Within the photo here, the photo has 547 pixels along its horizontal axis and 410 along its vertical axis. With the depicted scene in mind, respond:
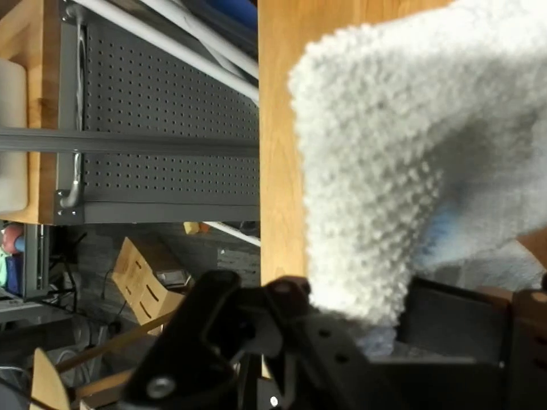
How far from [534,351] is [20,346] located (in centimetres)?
327.3

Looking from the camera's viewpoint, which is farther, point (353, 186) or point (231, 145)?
point (231, 145)

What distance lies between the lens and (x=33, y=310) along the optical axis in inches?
116.46

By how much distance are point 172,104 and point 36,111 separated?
292 millimetres

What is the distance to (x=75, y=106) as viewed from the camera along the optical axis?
35.47 inches

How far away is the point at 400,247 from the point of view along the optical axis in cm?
11.7

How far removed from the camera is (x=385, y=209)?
0.376ft

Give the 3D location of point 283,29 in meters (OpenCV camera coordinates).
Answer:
(0.013, -0.229, 0.547)

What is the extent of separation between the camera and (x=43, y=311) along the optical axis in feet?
9.88

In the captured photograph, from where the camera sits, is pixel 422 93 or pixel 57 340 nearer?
pixel 422 93

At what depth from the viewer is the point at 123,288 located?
7.641 feet

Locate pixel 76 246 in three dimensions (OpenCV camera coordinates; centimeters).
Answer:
(-151.2, 31.7, 324.5)

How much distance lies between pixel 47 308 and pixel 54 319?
0.10m

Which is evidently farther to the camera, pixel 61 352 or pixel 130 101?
pixel 61 352

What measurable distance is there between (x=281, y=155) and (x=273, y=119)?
0.05 meters

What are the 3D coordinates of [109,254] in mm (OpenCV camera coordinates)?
(-1117, 340, 2875)

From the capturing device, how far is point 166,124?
3.366 ft

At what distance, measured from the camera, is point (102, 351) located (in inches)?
60.12

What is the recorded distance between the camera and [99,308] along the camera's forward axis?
9.662 feet

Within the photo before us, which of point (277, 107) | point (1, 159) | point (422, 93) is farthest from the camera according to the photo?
point (1, 159)

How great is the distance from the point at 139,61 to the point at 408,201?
981 millimetres

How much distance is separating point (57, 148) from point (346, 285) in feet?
2.87

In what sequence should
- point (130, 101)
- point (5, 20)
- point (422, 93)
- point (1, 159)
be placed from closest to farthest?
point (422, 93)
point (1, 159)
point (130, 101)
point (5, 20)
